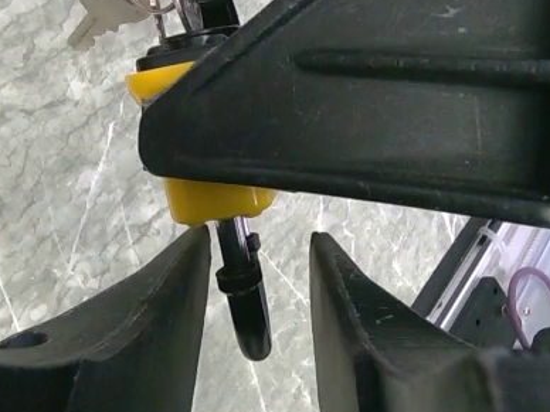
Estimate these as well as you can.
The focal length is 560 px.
<question>Which sits in front relative to the camera, the spot at (x=19, y=279) or the spot at (x=472, y=105)?</question>
<answer>The spot at (x=472, y=105)</answer>
<question>depth from camera for the spot at (x=170, y=147)
A rough figure will do.</question>
<answer>106 mm</answer>
<question>I'd like the distance from the camera to the spot at (x=81, y=336). A rough figure will do.</question>
<answer>79 mm</answer>
<question>Please determine how far apart the spot at (x=529, y=98) and the spot at (x=170, y=147) are. A rough figure will do.</question>
<answer>64 mm</answer>
<question>What distance separates the spot at (x=81, y=336) from the spot at (x=292, y=244)? A rough figure will do.</question>
<answer>334 mm</answer>
<question>Find the depth of the spot at (x=333, y=16). A rough figure will do.</question>
<answer>96 mm</answer>
<question>camera to the spot at (x=529, y=98) distance pls
A rough figure will do.</question>
<answer>91 mm</answer>
<question>What is the depth value of the spot at (x=292, y=244)? A rough figure will do.</question>
<answer>410 mm</answer>
